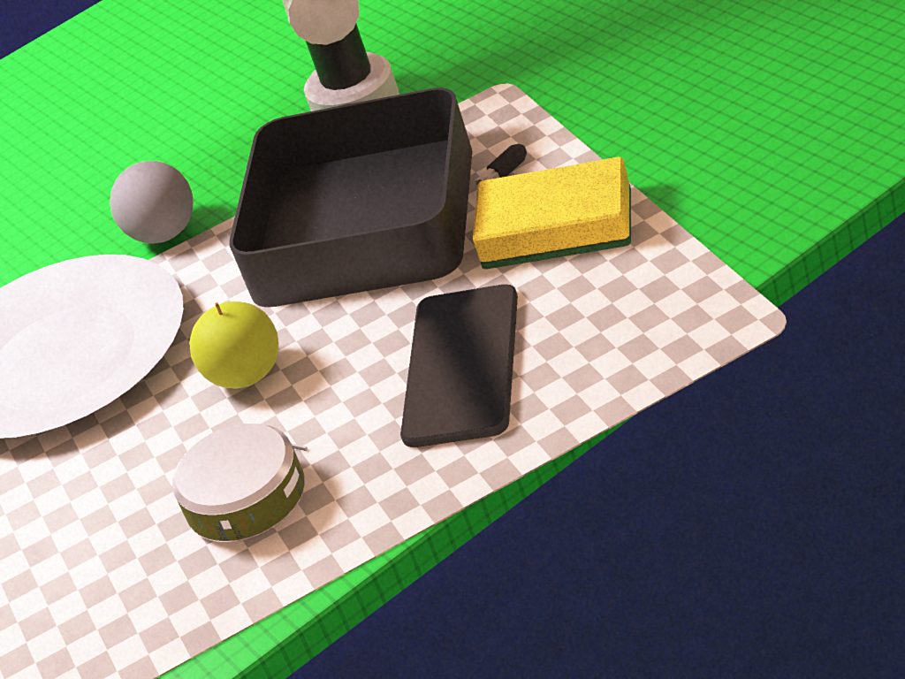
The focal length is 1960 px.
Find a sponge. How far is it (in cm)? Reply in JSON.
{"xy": [552, 213], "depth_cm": 143.4}
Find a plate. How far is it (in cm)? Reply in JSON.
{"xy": [80, 337], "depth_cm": 151.7}
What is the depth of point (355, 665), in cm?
248.3
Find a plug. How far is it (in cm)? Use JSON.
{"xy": [504, 163], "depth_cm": 153.0}
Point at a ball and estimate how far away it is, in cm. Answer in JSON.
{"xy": [151, 202], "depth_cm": 154.9}
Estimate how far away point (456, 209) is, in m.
1.477
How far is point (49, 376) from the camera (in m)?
1.489
